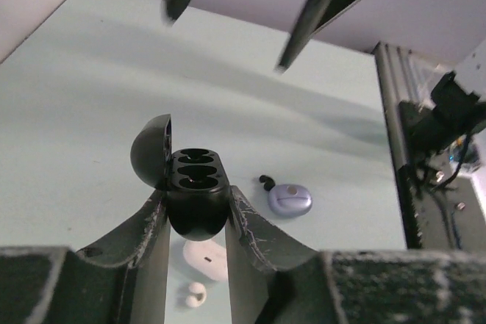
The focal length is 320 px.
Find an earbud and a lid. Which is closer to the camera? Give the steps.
Earbud: at (194, 300), depth ~ 36.3 cm
Lid: at (151, 148), depth ~ 13.0 cm
Depths: 13.0 < 36.3
Closer: lid
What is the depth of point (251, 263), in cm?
6.5
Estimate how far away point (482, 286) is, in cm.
3.1
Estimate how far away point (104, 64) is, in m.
0.58
